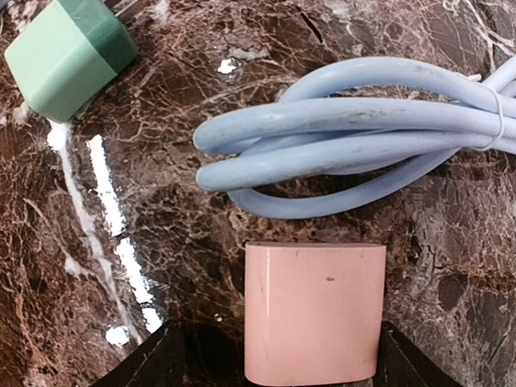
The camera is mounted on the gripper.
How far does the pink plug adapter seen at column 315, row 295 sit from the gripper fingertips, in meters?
It measures 0.028 m.
